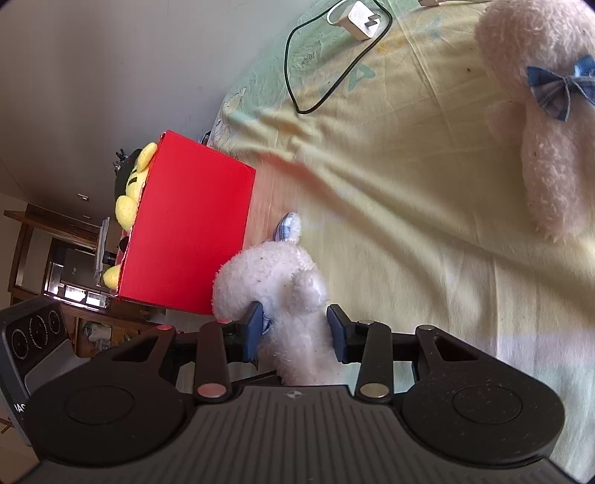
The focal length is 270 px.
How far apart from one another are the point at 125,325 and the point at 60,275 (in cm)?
206.1

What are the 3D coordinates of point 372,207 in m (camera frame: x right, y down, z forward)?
(0.051, -0.023, 0.182)

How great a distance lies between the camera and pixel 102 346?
2190mm

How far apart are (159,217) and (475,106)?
0.966 ft

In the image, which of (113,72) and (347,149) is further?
(113,72)

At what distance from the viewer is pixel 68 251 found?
10.684ft

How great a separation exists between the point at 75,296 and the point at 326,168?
15.862 ft

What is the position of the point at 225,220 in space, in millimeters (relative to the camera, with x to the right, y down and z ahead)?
(-82, -25, 318)

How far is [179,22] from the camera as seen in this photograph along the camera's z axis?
456 millimetres

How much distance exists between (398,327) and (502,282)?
64mm

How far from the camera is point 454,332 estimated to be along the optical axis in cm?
11.9

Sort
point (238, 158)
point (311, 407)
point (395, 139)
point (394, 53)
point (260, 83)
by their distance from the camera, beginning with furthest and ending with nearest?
point (260, 83) → point (238, 158) → point (394, 53) → point (395, 139) → point (311, 407)

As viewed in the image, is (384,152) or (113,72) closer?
(384,152)

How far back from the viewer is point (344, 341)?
98mm

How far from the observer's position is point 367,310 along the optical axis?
0.167m

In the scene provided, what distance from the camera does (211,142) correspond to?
61.5 centimetres

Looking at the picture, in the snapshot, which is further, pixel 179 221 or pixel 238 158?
pixel 238 158

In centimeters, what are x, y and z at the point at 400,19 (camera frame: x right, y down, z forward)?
(11.1, -23.6, 20.8)

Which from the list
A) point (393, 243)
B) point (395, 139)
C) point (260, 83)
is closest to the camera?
point (393, 243)

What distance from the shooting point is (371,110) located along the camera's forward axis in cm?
21.3

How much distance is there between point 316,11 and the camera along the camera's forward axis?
1.287 feet

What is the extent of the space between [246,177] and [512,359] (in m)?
0.334

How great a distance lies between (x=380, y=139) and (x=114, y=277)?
281mm
